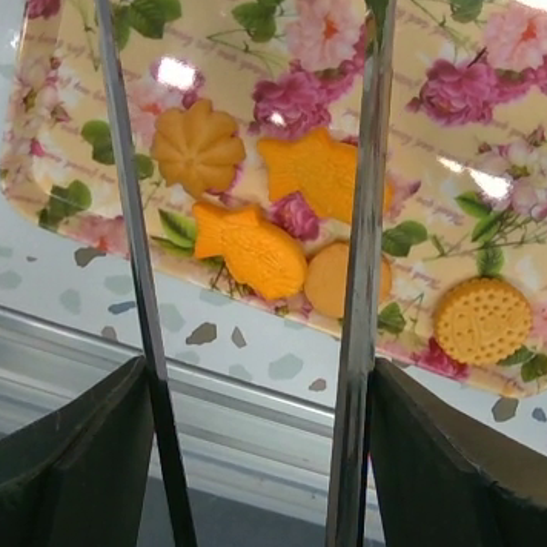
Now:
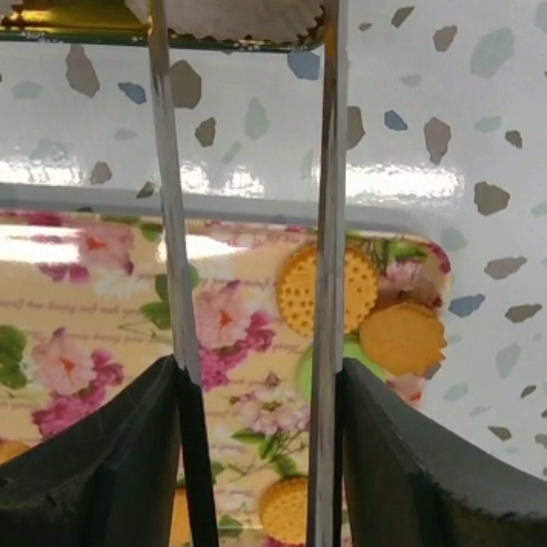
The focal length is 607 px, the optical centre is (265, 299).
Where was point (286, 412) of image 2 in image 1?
[529, 187]
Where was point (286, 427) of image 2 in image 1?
[518, 208]
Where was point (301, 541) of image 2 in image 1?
[467, 360]
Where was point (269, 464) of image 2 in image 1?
[475, 252]
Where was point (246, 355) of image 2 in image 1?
[526, 92]
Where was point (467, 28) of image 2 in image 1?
out of view
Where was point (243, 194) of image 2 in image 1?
out of view
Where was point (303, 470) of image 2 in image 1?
[505, 274]
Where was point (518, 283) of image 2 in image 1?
out of view
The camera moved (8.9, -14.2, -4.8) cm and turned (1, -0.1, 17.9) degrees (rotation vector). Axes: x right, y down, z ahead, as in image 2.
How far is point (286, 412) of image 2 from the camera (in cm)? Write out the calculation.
In image 1: (529, 187)
Lens distortion: small
Corrected for the turn = (529, 187) rotated by (-1, 0.1, -17.9) degrees = (484, 122)
Parallax in y = 122 - 412 = -290 px
Pixels from centre = 122 - 299 = -177 px
Depth = (focal length * move down - pixels from centre * move ahead) / parallax = (607 * (-14.2) - (-177) * (-4.8)) / (-290) = (-8619.4 - 849.6) / (-290) = -9469 / (-290) = 32.7 cm
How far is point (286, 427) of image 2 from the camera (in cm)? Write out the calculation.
In image 1: (518, 208)
Lens distortion: small
Corrected for the turn = (518, 208) rotated by (-1, 0.1, -17.9) degrees = (480, 145)
Parallax in y = 145 - 427 = -282 px
Pixels from centre = 145 - 299 = -154 px
Depth = (focal length * move down - pixels from centre * move ahead) / parallax = (607 * (-14.2) - (-154) * (-4.8)) / (-282) = (-8619.4 - 739.2) / (-282) = -9358.6 / (-282) = 33.2 cm
